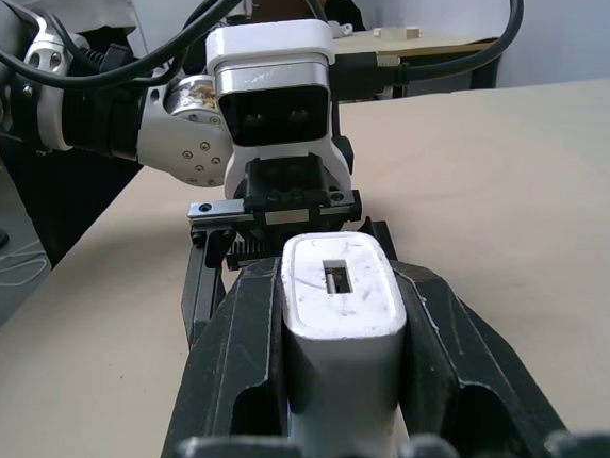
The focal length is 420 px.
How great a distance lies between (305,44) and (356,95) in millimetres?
41

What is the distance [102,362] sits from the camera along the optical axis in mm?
204

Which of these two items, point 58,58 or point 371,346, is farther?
point 58,58

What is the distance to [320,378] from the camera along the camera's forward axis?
7.3 cm

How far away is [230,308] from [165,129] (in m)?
0.21

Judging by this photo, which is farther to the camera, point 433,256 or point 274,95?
point 433,256

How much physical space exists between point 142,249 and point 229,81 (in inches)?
7.18

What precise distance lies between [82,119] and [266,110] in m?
0.14

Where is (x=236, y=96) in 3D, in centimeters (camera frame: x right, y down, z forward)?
(-2.5, -5.0, 15.7)

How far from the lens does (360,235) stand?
96 millimetres

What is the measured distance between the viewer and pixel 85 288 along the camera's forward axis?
0.862 feet

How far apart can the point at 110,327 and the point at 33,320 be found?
5.2cm

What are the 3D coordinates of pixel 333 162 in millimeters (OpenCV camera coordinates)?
(14, -33, 209)

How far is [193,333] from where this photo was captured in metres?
0.13

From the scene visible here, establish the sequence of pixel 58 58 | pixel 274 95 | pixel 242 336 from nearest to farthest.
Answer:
pixel 242 336, pixel 274 95, pixel 58 58

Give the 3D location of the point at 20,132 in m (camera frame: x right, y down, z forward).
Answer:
(-0.169, -0.057, 0.246)

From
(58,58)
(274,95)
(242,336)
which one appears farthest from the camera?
(58,58)

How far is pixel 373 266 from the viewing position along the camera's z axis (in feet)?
0.28

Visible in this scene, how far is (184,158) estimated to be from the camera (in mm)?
268

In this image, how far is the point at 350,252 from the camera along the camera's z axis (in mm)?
90

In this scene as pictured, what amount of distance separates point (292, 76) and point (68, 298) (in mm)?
199

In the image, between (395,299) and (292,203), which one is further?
(292,203)

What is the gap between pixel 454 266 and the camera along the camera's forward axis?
259 mm
